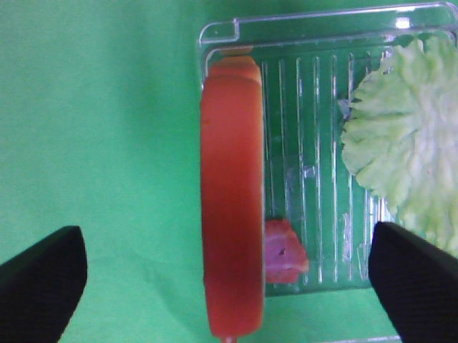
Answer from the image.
In the wrist camera image, what side-to-side and up-down translation aligns the tool tip with the lettuce in cm?
=> right by 10.9, up by 0.5
In the wrist camera image, what side-to-side and up-down translation aligns the tool tip with the green cloth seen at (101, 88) in cm?
=> left by 7.9, up by 3.2
find the forward offset of the green cloth from the fingertips along the gripper's axis
Answer in cm. Just the number.
=> 12.6
